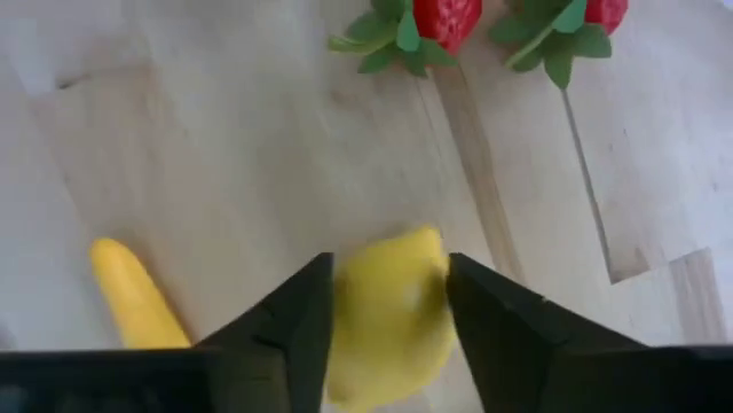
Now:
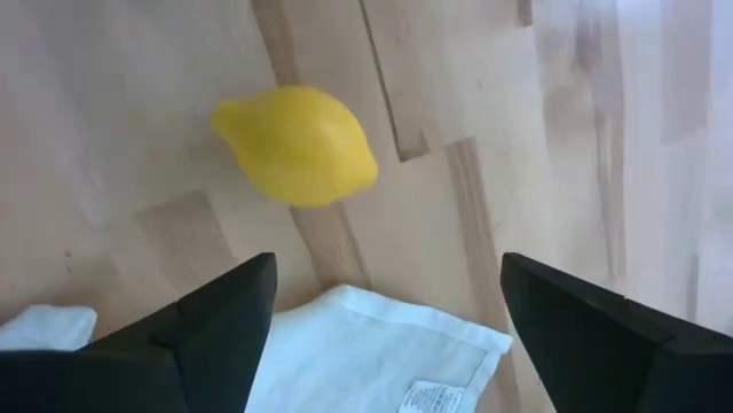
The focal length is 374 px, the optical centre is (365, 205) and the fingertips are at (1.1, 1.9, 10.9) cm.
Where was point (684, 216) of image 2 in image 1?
out of view
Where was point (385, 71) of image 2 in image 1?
[596, 183]
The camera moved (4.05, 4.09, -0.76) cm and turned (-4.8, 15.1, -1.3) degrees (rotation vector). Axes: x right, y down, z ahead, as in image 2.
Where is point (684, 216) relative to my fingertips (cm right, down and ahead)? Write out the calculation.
Match in image 1: out of view, so can't triangulate
Depth ≈ 26.2 cm
Right of the camera ≈ 22.7 cm
Down from the camera ≈ 0.7 cm
Offset = (right, down, depth) - fingertips = (22.7, 0.7, 26.2) - (1.1, 1.9, 10.9) = (21.6, -1.2, 15.3) cm
If I closed now, would that point be between the fingertips? no
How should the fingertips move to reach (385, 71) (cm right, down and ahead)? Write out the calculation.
Match in image 1: (596, 183)
Lens distortion: small
Without the rotation = (596, 183) rotated by (4.8, -15.1, 1.3) degrees = (478, 159)
Parallax in x = 478 - 385 = 93 px
Pixels from centre = 478 - 365 = 113 px
Depth = (focal length * move right - pixels from centre * move ahead) / parallax = (374 * 4.05 - 113 * (-0.76)) / 93 = (1514.7 - (-85.88)) / 93 = 1600.58 / 93 = 17.2 cm
Right of the camera = (x - centre x) * depth / focal length = (385 - 365) * 17.2 / 374 = 0.9 cm
Down from the camera = (y - centre y) * depth / focal length = (71 - 205) * 17.2 / 374 = -6.2 cm
Offset = (right, down, depth) - fingertips = (0.9, -6.2, 17.2) - (1.1, 1.9, 10.9) = (-0.2, -8.1, 6.3) cm
If I closed now, would that point be between the fingertips? no
